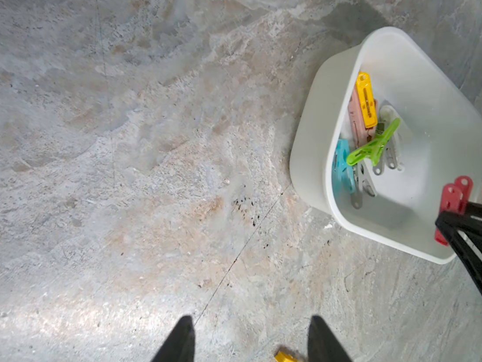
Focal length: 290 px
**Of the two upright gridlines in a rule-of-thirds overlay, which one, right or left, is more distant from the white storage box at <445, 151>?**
left

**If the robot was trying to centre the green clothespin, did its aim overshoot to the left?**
yes

